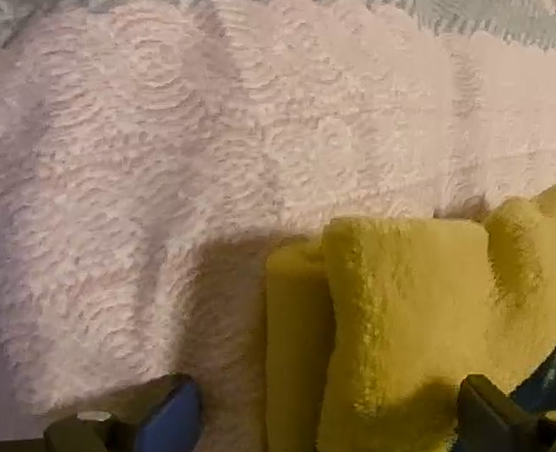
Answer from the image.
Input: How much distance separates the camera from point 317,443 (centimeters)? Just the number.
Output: 12.3
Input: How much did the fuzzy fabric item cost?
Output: The photo doesn't show its price, so I can't tell.
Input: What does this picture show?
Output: A folded, fuzzy mustard-yellow fabric item lies on a textured pale pink cover, with the gripper's dark tips at the bottom edge.
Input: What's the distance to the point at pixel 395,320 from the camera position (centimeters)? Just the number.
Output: 12.5
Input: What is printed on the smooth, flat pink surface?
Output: The pink surface isn't smooth; it has a raised, swirling texture, and no print is visible on it.
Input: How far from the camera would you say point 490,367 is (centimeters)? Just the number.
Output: 14.2
